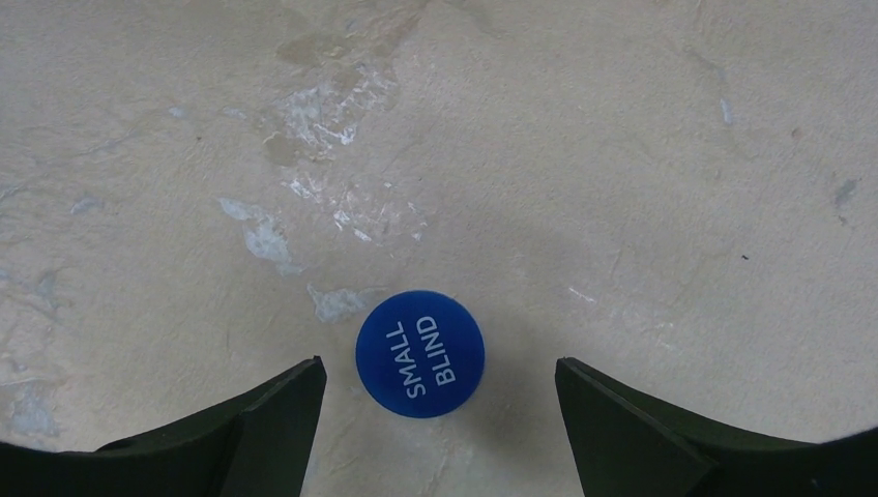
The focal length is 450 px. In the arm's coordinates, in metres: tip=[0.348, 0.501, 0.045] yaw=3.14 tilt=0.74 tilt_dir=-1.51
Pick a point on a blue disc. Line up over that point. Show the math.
Blue disc: at (418, 341)
Going straight down, the gripper lands at: (443, 349)
Error right in the image ~ -0.009 m
Error up in the image ~ 0.003 m
Image right, in the arm's axes = (cos(yaw), sin(yaw)) = (cos(3.14), sin(3.14)) = (-1.000, 0.002)
Image up, in the arm's axes = (-sin(yaw), cos(yaw)) = (-0.002, -1.000)
Move = error right * image right + error up * image up = -0.009 * (-1.000, 0.002) + 0.003 * (-0.002, -1.000) = (0.009, -0.003) m
Target = tip + move = (0.348, 0.501) + (0.009, -0.003) = (0.357, 0.498) m
Distance to move = sqrt(0.009**2 + (-0.003)**2) = 0.009 m
Lined up before the move (within 0.02 m)? 0.009 < 0.02, so yes
